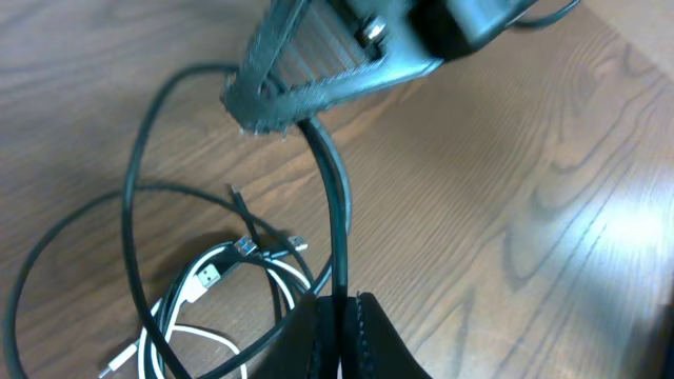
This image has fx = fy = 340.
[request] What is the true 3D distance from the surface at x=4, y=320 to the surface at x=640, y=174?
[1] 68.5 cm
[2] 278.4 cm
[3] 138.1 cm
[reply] 1
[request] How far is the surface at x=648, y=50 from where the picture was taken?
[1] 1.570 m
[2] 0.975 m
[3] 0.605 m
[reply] 3
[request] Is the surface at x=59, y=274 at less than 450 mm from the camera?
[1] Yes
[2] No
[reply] 1
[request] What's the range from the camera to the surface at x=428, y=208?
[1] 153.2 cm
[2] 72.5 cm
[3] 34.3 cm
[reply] 3
